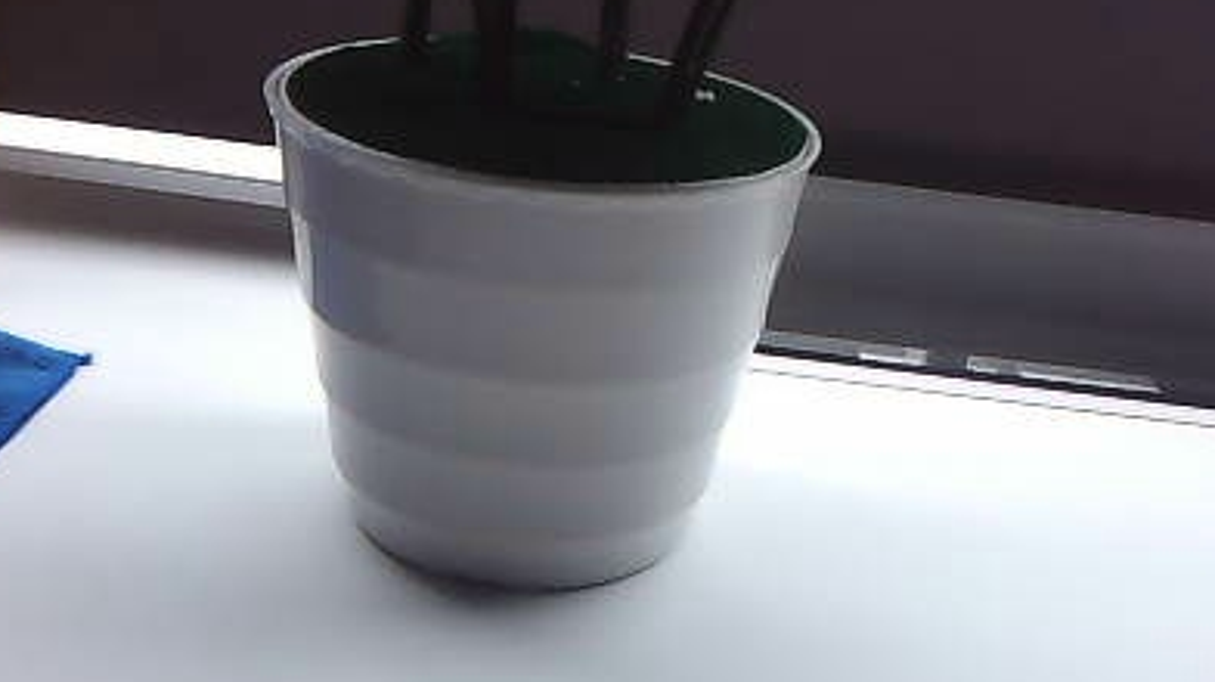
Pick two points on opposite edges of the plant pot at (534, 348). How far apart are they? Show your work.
Physical size ≈ 12.6 cm
Edge pixels: (309, 300), (752, 349)
Size in pixels = √((752 − 309)² + (349 − 300)²) = 446 px
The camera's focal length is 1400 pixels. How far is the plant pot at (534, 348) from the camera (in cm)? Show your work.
Depth = focal length × physical size / size in pixels = 1400 × 12.6 / 446 = 39.6 cm
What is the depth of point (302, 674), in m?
0.368
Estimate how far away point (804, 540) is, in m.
0.460
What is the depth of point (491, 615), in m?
0.403
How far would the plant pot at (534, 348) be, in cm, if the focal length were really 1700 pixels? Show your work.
Depth = focal length × physical size / size in pixels = 1700 × 12.6 / 446 = 48.0 cm
